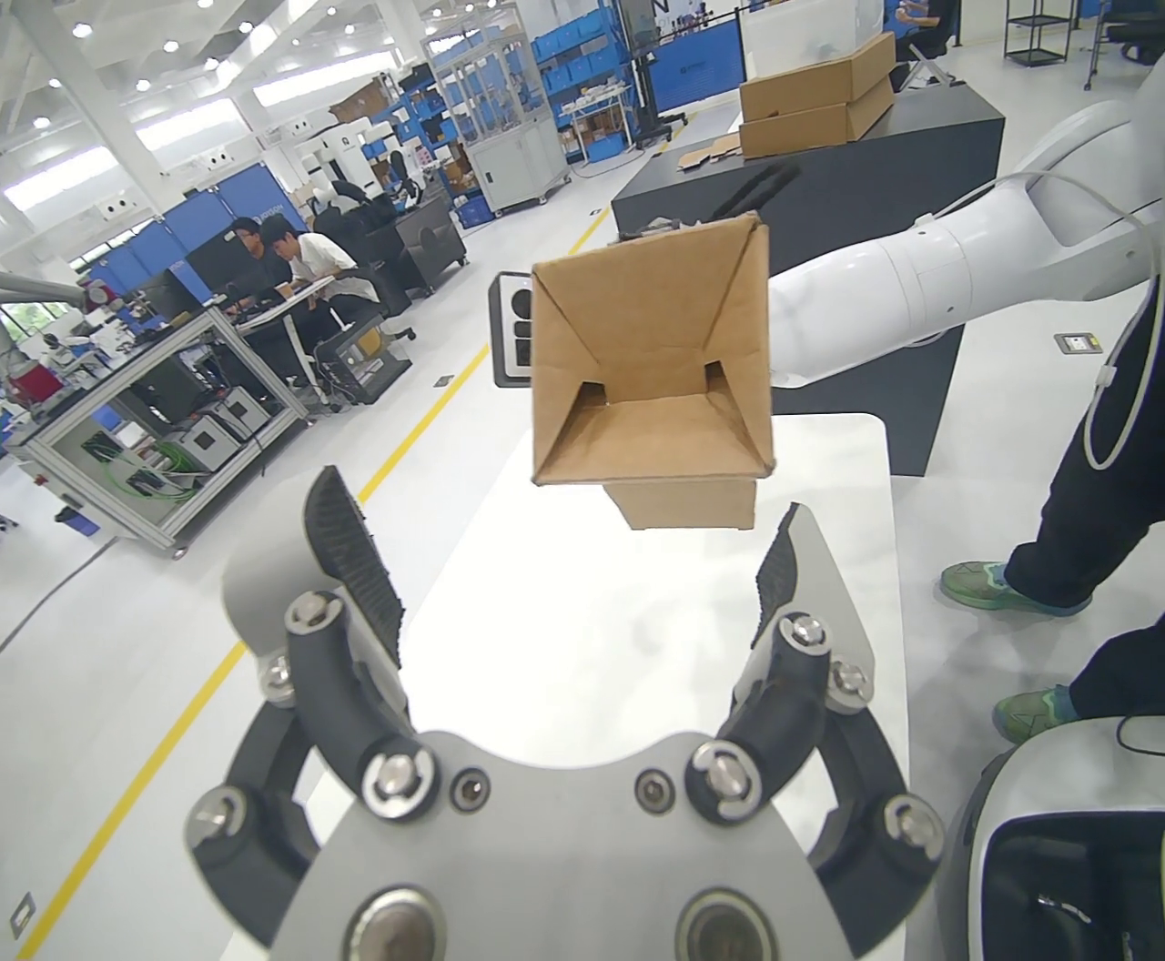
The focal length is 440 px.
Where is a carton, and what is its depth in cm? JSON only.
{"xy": [649, 375], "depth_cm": 16.3}
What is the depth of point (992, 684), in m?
0.855
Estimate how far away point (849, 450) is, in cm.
56.8
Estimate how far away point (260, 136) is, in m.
4.927
